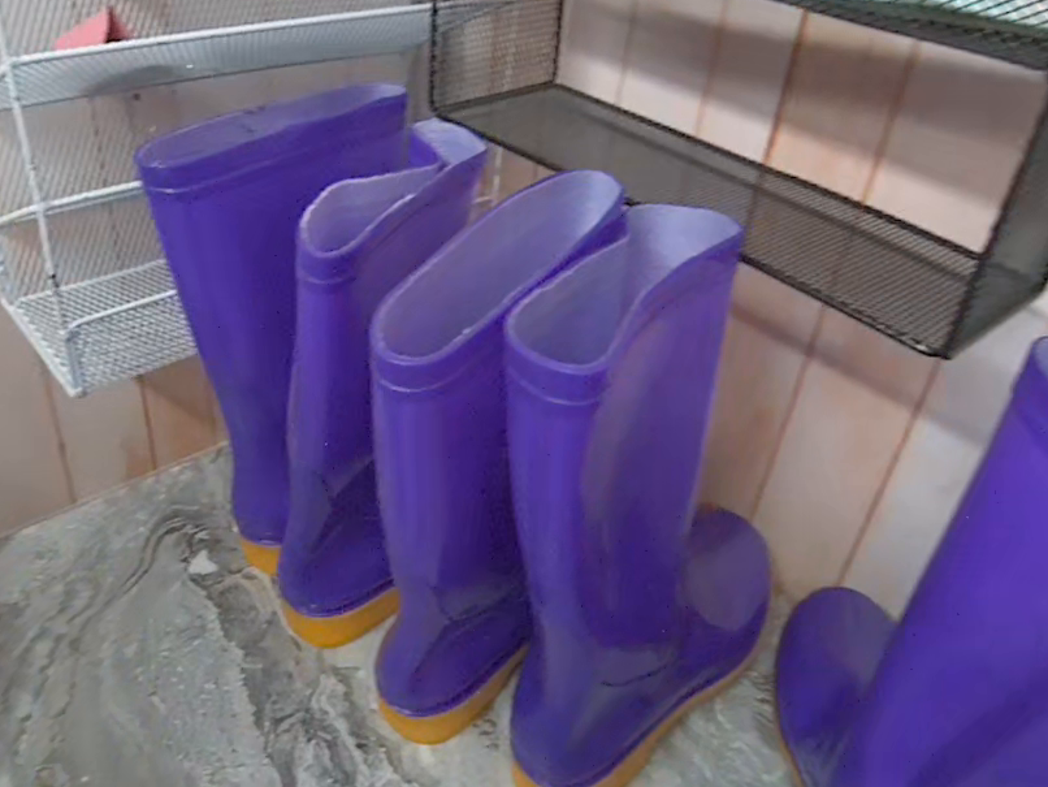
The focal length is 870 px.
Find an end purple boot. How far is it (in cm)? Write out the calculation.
Location: (648, 570)
Endpoints: (634, 208), (641, 766)
Span in pixels = sqrt((641 - 634)^2 + (766 - 208)^2) = 558 px
Physical span ≈ 27.7 cm
Distance from the camera = focal length * physical span / span in pixels = 870 * 27.7 / 558 = 43.2 cm
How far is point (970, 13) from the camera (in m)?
0.31
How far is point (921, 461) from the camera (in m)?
0.54
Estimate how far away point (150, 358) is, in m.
0.53
